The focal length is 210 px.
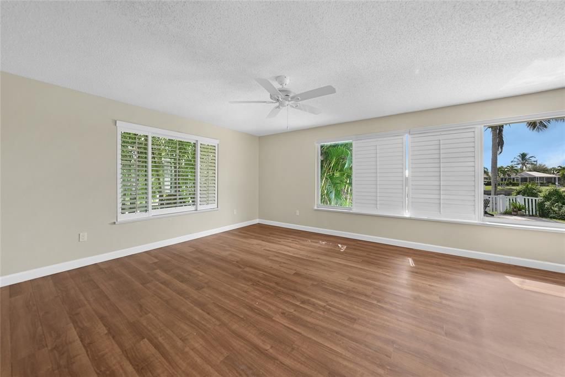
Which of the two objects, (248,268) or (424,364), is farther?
(248,268)

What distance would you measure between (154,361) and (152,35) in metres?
2.61

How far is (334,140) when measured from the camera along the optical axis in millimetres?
4762

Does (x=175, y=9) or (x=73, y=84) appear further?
(x=73, y=84)

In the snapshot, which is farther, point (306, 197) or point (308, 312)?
point (306, 197)

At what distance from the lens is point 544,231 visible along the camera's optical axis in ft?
9.53

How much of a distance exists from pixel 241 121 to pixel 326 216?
9.44 ft

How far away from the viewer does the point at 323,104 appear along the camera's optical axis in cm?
344

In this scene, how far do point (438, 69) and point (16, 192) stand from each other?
5.26 meters

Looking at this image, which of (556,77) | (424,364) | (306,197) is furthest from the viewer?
(306,197)

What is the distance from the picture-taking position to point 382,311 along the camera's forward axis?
198cm

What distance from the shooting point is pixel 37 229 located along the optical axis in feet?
8.76

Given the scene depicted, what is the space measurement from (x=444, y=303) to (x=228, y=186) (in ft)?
14.7

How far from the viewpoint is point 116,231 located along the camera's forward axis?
11.0ft

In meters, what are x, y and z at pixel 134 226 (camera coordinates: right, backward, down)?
(-2.55, -3.56, 0.65)

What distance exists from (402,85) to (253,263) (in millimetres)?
3276

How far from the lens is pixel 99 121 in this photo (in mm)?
3176

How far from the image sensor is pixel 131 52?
6.90 ft

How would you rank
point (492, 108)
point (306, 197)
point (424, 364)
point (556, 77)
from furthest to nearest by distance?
1. point (306, 197)
2. point (492, 108)
3. point (556, 77)
4. point (424, 364)

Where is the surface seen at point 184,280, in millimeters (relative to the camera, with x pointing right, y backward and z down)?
(-1236, -2600, 1156)

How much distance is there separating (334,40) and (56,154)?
378 centimetres

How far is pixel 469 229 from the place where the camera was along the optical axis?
3.37 metres

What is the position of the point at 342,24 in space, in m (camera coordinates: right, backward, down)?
(0.50, -1.71, -1.36)
